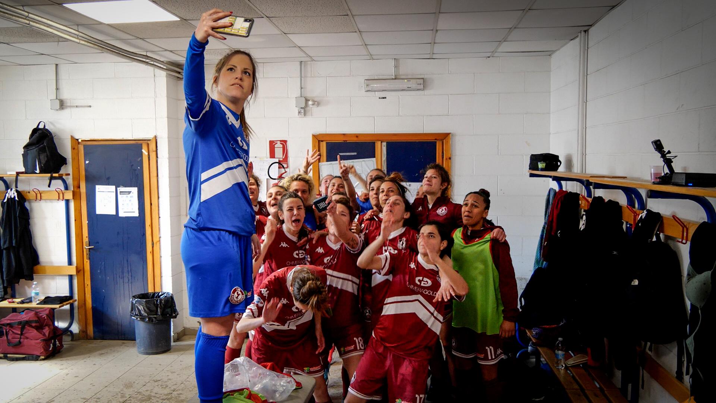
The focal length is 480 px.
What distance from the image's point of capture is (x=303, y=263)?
2883 mm

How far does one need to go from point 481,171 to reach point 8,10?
404 cm

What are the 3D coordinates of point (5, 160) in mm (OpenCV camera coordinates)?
(-3731, -433, 5070)

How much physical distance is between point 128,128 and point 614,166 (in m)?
4.48

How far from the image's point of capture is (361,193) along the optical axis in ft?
15.2

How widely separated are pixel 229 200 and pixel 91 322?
4.30 m

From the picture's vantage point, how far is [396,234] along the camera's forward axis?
2.91m

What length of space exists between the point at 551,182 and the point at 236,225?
3.77 meters

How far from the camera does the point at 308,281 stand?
247cm

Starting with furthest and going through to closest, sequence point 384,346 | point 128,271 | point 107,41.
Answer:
point 128,271 > point 107,41 > point 384,346

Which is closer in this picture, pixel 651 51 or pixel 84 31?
pixel 651 51

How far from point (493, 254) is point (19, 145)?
4.98 metres

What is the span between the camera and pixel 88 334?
5113 millimetres

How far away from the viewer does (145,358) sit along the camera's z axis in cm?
453

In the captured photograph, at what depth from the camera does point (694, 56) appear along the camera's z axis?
2357 mm

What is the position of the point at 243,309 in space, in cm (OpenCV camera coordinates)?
(-42, 40, 176)

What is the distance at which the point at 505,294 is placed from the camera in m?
2.90

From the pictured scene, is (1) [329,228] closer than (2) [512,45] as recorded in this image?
Yes

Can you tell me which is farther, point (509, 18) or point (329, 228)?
point (509, 18)

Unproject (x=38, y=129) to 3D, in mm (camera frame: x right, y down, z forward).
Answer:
(-3244, -732, 4855)

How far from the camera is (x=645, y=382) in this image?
2795 mm

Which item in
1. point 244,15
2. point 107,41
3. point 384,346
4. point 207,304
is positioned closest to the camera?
point 207,304

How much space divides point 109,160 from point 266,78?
6.07ft
